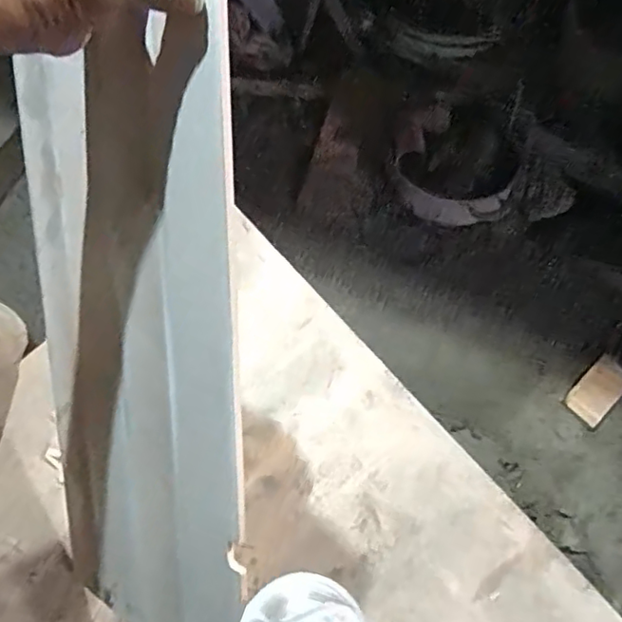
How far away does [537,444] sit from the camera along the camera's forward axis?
3.433ft

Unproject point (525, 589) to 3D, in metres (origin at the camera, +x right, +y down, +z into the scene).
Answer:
(0.264, 0.342, 0.724)

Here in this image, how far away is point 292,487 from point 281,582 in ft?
0.94

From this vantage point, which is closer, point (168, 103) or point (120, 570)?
point (168, 103)

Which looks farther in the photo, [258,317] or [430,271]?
[430,271]

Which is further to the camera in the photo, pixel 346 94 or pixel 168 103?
pixel 346 94

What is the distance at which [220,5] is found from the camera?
367mm

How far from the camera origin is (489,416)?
1.08 m

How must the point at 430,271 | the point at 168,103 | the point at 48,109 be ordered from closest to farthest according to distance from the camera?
1. the point at 168,103
2. the point at 48,109
3. the point at 430,271

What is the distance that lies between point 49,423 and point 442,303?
759 mm

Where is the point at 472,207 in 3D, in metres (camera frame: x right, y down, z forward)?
(0.319, -0.204, 1.161)

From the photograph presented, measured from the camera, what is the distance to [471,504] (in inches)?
29.11

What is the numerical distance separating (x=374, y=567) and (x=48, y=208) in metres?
0.54

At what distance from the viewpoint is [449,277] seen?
1195 millimetres

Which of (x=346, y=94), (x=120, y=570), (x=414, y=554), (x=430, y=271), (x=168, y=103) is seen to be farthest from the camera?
(x=430, y=271)

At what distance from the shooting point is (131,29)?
16.59 inches

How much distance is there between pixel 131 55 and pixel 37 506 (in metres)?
0.55

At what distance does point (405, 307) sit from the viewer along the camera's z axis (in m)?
1.22

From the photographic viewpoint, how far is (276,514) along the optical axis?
0.74 metres

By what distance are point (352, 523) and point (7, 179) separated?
3.211ft

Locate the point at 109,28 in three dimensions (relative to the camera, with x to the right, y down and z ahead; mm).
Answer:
(-146, -205, 433)

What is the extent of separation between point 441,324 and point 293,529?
595mm

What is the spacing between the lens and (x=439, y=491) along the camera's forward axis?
0.75m
